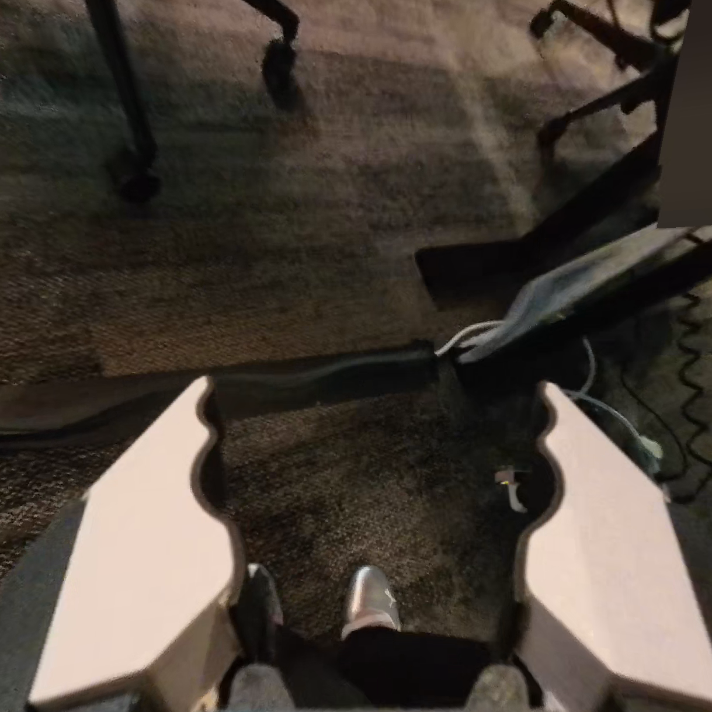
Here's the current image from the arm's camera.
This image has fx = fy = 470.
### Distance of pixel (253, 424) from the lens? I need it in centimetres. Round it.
It's 70 centimetres away.

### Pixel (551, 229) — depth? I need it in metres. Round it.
0.97 metres or so.

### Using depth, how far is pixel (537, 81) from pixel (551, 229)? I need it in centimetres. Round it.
I'd say 64 centimetres.

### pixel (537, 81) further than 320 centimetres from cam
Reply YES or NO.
NO

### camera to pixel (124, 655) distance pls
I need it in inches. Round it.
It's about 2 inches away.

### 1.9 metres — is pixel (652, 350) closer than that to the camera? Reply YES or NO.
YES

